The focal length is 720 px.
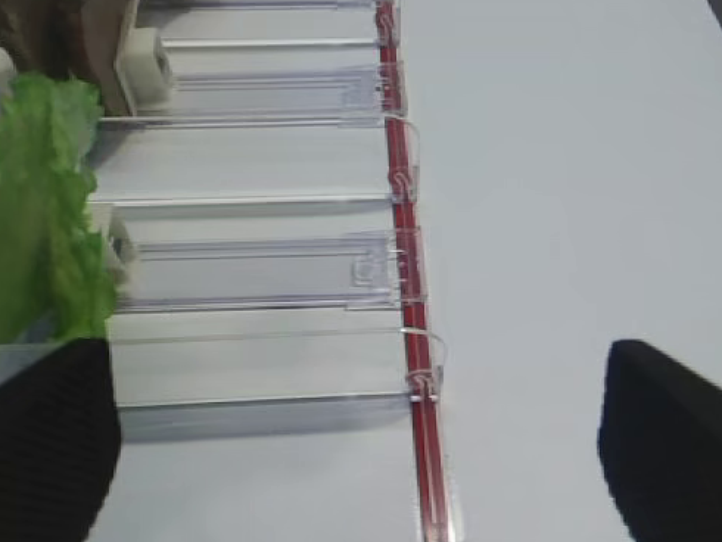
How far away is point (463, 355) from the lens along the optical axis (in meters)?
0.313

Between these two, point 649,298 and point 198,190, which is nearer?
point 649,298

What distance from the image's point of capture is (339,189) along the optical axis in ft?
1.189

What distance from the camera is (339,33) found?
16.85 inches

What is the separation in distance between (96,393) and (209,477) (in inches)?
7.73

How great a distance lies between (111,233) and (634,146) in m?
0.266

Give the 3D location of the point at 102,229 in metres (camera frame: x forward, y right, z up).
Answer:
(0.299, -0.107, 0.018)

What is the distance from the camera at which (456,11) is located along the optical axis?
440 mm

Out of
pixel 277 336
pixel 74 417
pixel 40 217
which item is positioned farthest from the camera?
pixel 277 336

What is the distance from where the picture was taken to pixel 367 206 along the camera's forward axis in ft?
1.168

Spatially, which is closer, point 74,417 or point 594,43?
point 74,417

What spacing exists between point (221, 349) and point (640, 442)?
0.790 feet

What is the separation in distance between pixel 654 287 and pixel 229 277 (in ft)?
0.643

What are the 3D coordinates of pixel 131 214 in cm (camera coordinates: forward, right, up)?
(35.4, -11.2, 2.8)

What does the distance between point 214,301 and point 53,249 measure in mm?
79

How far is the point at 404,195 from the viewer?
360mm

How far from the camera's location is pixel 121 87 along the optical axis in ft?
1.160

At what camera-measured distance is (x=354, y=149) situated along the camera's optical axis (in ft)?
1.237

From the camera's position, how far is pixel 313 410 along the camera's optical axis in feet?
0.983

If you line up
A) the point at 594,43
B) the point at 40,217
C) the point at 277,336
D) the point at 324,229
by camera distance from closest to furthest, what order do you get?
the point at 40,217
the point at 277,336
the point at 324,229
the point at 594,43

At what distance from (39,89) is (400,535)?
0.669 ft

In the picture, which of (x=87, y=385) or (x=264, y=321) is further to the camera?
(x=264, y=321)

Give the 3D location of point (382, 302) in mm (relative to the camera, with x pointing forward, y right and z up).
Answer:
(327, 10, -14)
